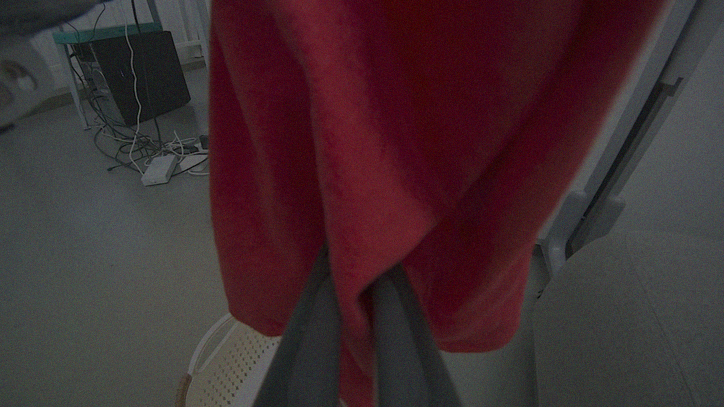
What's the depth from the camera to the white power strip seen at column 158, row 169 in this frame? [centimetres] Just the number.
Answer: 116
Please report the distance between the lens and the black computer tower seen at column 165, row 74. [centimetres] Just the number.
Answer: 175
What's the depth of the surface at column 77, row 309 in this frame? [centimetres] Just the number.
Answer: 65
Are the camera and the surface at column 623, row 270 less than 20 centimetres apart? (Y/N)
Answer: N
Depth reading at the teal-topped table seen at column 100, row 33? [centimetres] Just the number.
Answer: 126
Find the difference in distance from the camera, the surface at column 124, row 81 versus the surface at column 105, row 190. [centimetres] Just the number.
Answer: 41
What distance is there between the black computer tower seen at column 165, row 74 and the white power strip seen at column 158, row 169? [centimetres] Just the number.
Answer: 100
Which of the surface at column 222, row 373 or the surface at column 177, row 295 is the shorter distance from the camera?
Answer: surface at column 222, row 373
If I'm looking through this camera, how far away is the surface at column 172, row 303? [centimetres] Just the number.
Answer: 66
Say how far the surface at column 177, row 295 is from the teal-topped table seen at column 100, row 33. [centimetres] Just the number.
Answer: 144
